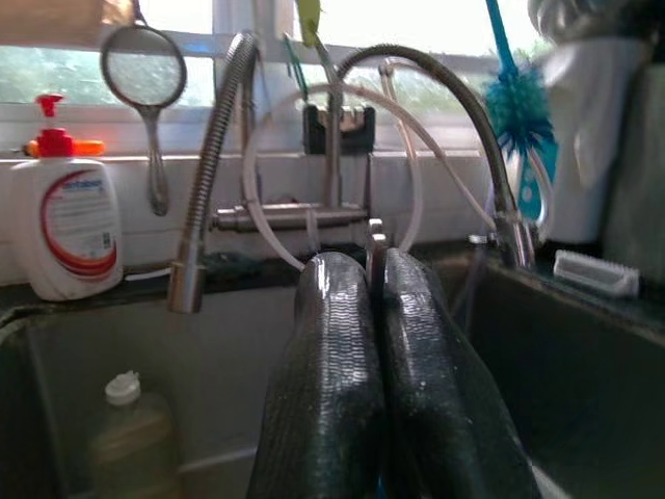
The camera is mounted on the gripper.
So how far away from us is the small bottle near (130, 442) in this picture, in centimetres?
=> I'd estimate 38 centimetres.
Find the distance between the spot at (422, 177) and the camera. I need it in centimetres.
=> The camera is 56 centimetres from the spot at (422, 177).
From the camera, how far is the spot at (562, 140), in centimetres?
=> 48 centimetres or so.
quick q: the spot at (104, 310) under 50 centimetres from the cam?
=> Yes
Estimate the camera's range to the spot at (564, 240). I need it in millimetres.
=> Depth: 505 millimetres.
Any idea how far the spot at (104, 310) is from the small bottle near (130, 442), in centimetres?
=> ~13 centimetres
